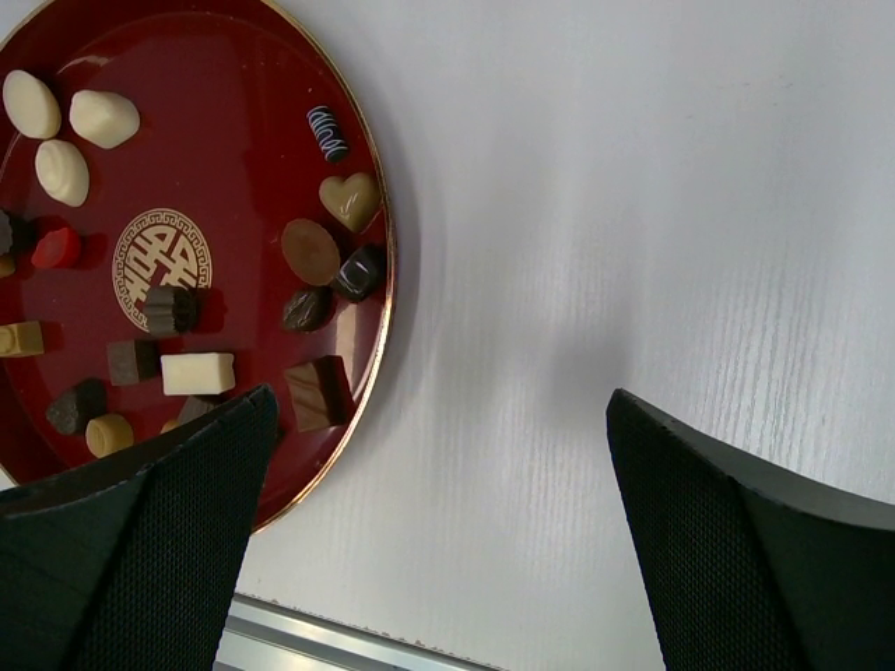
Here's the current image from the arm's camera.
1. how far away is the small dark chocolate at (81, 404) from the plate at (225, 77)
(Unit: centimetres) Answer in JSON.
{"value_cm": 20.0}
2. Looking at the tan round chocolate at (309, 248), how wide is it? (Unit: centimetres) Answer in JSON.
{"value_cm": 2.5}
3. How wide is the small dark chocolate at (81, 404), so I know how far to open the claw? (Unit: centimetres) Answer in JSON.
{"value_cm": 2.1}
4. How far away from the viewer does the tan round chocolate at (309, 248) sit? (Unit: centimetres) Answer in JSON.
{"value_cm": 25.6}
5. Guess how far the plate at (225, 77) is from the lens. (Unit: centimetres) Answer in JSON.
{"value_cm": 28.4}
